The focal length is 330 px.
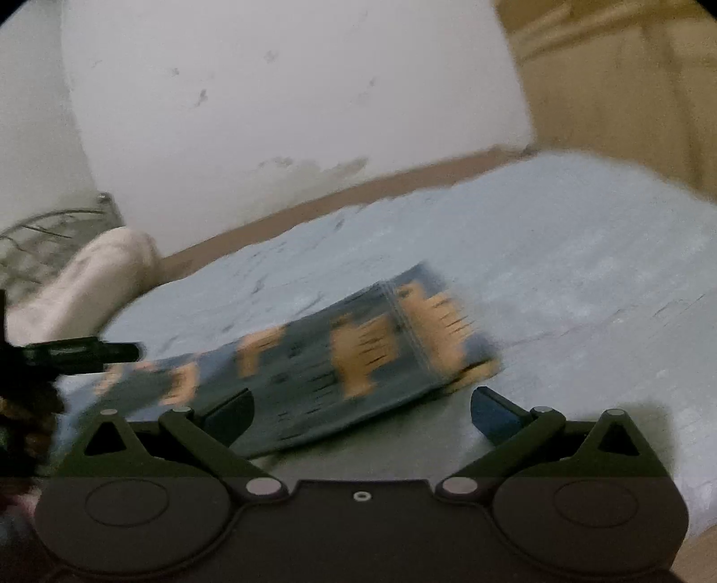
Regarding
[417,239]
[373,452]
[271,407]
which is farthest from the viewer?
[417,239]

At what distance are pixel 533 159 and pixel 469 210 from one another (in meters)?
0.219

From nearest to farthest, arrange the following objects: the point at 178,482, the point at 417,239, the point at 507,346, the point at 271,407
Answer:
the point at 178,482 → the point at 507,346 → the point at 271,407 → the point at 417,239

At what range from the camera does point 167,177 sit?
5.000ft

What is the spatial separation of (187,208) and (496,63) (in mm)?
1704

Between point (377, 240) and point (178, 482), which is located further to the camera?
point (377, 240)

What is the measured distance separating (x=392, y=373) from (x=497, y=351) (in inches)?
2.41

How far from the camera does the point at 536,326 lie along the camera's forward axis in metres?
0.182

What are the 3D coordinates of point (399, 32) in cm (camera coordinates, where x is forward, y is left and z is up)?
(103.4, -14.7, 115.6)

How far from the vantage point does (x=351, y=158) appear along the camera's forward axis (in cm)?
138.0

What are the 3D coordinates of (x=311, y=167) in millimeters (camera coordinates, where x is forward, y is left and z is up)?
(1423, 243, 655)

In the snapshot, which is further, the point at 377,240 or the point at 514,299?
the point at 377,240

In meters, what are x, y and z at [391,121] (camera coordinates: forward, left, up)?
(1.264, -0.118, 0.805)

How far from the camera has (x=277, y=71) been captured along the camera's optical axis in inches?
46.56

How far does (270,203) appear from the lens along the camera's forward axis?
154.8 cm

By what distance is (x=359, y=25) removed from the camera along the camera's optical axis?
1.034 metres

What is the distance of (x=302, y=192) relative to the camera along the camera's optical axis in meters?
1.496

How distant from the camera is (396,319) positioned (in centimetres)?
21.9

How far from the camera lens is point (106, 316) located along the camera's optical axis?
2.421 feet

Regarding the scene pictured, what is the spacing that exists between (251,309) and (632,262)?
0.393 metres

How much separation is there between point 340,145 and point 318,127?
0.435ft

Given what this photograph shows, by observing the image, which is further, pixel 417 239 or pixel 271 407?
pixel 417 239

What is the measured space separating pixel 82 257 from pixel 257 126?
96.3 cm
